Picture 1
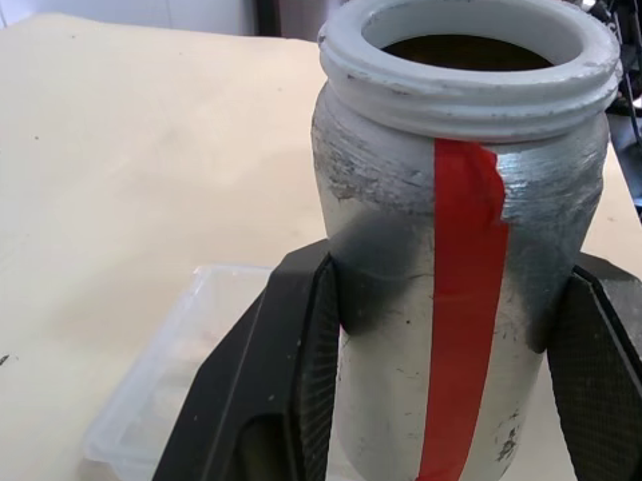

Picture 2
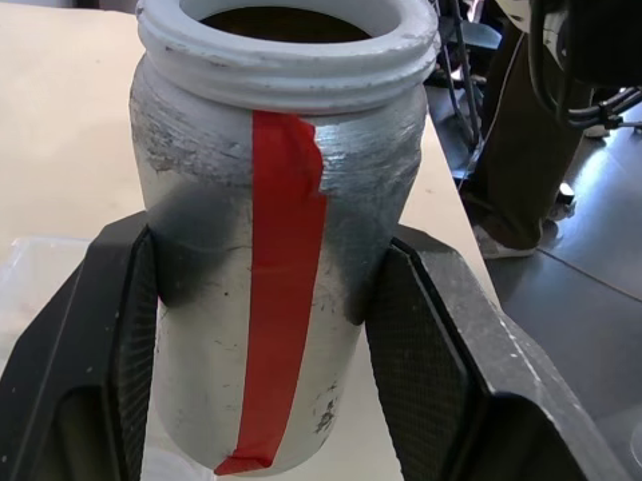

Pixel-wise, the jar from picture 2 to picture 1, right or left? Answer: Right.
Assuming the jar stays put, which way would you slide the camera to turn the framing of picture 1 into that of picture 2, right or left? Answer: Right.
